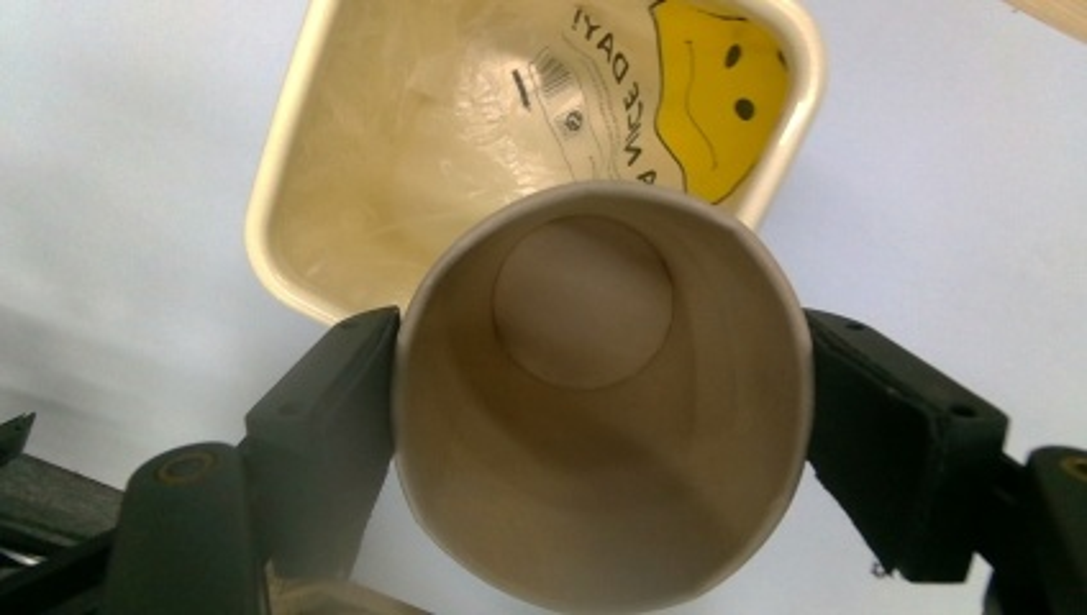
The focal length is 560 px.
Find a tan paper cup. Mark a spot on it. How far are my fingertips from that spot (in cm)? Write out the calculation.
Where the fingertips would meet: at (586, 350), depth ≈ 11.2 cm
Tan paper cup: at (601, 393), depth ≈ 16.1 cm
Ahead = object depth − fingertip depth = 16.1 − 11.2 = 4.9 cm
Right of the fingertips ≈ 0.8 cm
Down from the fingertips ≈ 1.6 cm
Straight-line distance = √(ahead² + right² + down²) = √(4.9² + 0.8² + 1.6²) = 5.2 cm
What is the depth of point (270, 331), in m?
0.347
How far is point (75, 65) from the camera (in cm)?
31.2
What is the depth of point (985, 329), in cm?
33.8
